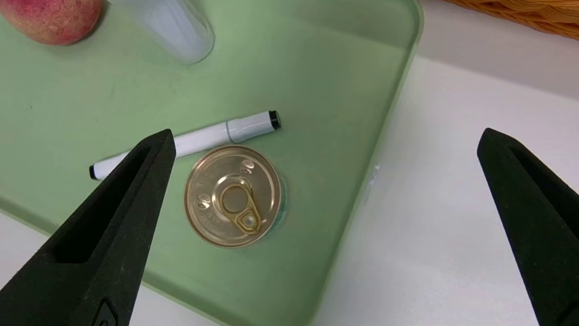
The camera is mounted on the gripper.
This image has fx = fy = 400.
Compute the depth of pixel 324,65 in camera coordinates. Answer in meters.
0.298 meters
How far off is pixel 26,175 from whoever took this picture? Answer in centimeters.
33.3 centimeters
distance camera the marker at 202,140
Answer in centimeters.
29.1 centimeters
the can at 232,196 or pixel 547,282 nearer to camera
Pixel 547,282
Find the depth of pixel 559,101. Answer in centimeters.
26.3 centimeters
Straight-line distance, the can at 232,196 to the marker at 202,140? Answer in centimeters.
5.6 centimeters
